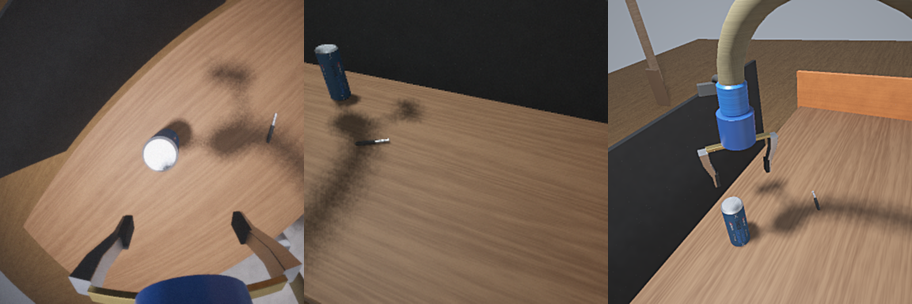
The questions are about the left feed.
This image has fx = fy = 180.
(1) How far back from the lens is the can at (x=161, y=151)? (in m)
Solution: 0.246 m
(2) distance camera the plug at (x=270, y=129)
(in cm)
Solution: 32.6 cm
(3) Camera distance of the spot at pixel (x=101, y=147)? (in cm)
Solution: 40.4 cm
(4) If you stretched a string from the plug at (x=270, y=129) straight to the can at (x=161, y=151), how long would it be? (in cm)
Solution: 26.5 cm
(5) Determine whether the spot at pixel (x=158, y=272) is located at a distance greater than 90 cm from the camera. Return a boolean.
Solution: false
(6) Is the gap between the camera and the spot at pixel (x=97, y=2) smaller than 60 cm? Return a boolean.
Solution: true
